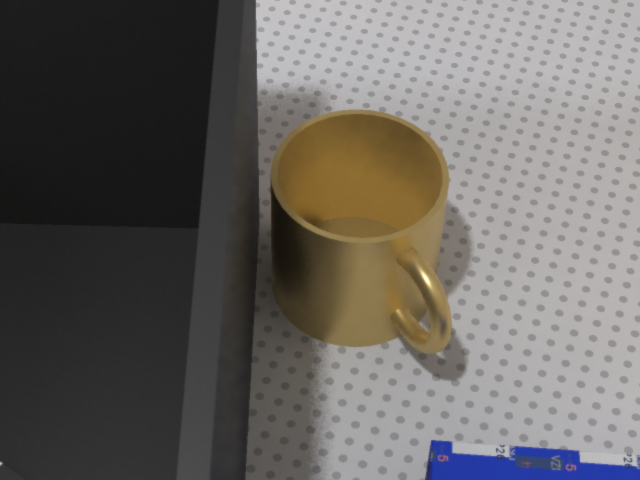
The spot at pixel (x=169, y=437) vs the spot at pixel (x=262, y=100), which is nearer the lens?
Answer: The spot at pixel (x=169, y=437)
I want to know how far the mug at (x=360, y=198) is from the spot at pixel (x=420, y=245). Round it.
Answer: 9 centimeters
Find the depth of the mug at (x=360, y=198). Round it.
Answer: 74 centimeters
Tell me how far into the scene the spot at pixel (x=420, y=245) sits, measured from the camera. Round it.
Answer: 66 centimeters
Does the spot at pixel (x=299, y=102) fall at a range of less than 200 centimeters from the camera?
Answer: Yes
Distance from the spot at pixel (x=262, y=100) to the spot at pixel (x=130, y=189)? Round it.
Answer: 12 centimeters
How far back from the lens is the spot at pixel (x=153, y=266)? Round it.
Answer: 73 centimeters
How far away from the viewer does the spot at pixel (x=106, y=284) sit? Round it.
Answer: 72 centimeters
